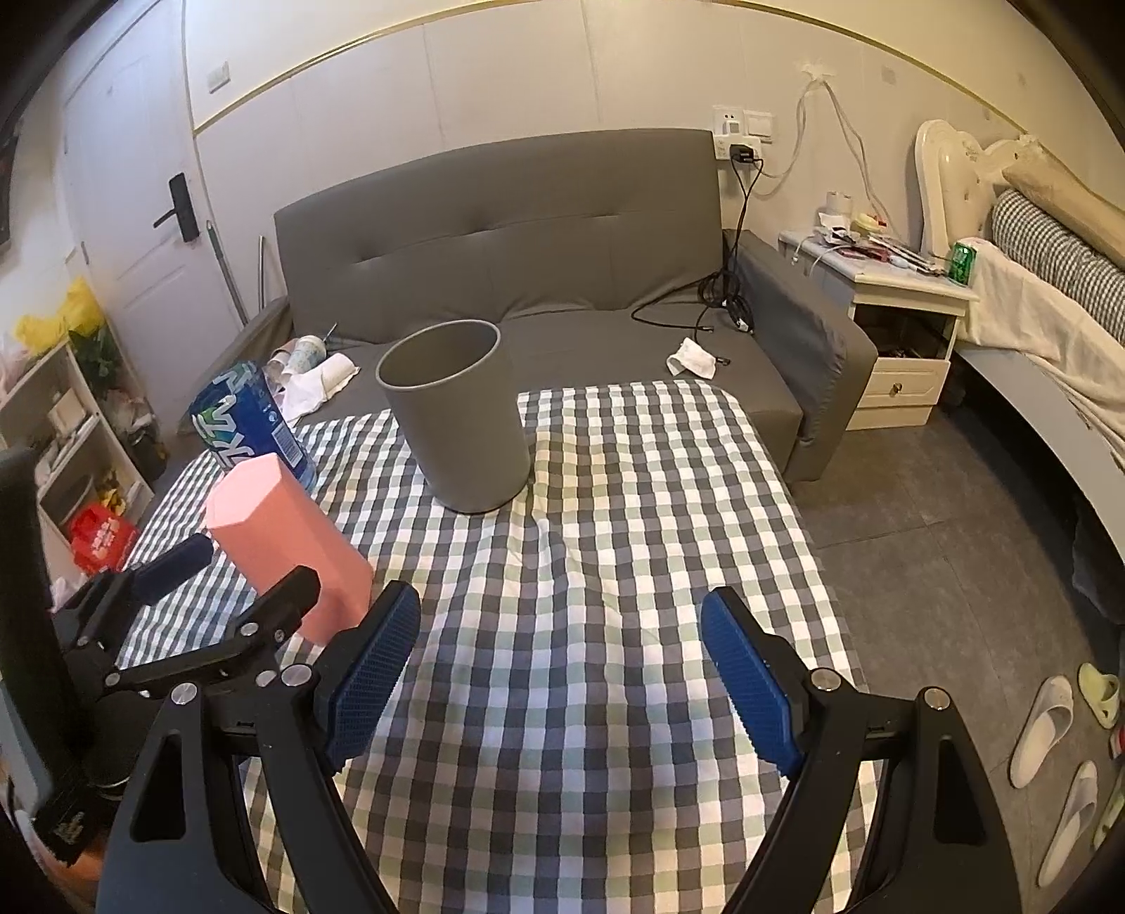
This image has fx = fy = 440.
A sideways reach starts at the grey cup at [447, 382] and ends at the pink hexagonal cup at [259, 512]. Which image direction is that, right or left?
left
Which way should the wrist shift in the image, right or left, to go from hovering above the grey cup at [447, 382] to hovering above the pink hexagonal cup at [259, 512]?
left
